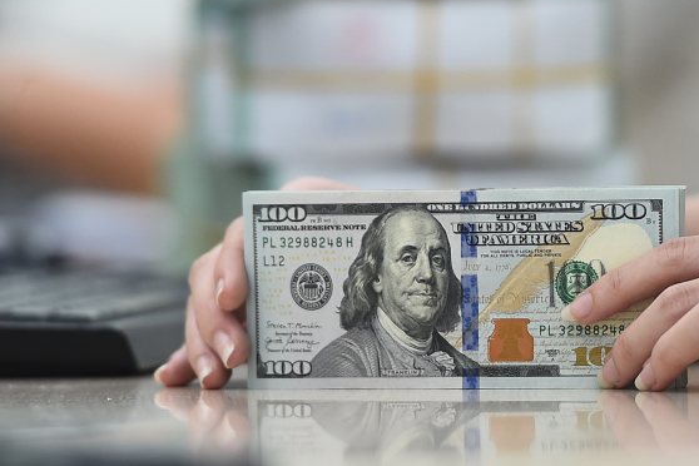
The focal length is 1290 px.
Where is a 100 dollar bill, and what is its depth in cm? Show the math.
Location: (439, 284)
Edges: (251, 303), (679, 232)
Size in pixels = sqrt((679 - 251)**2 + (303 - 232)**2) = 434 px
Physical size ~ 15.3 cm
Depth = focal length * physical size / size in pixels = 1290 * 15.3 / 434 = 45.5 cm
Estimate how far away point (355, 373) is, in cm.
45.0
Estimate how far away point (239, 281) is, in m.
0.453
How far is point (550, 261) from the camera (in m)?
0.451
